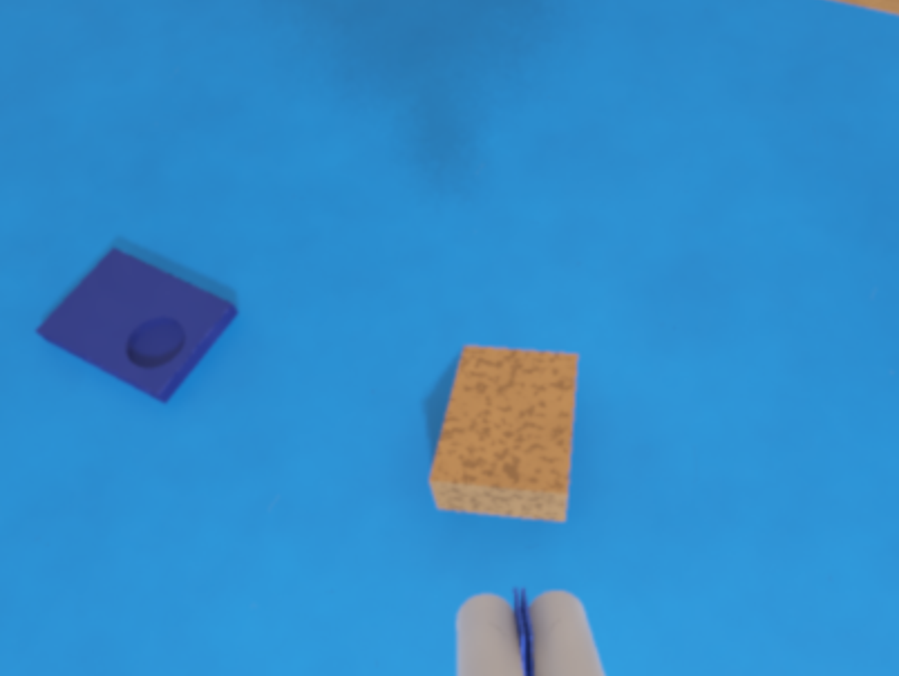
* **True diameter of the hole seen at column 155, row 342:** 3 centimeters
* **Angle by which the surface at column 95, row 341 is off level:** 0 degrees
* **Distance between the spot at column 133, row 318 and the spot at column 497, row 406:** 18 centimeters
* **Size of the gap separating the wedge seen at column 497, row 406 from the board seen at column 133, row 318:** 11 centimeters
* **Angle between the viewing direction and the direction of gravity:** 32 degrees
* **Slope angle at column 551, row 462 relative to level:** 22 degrees
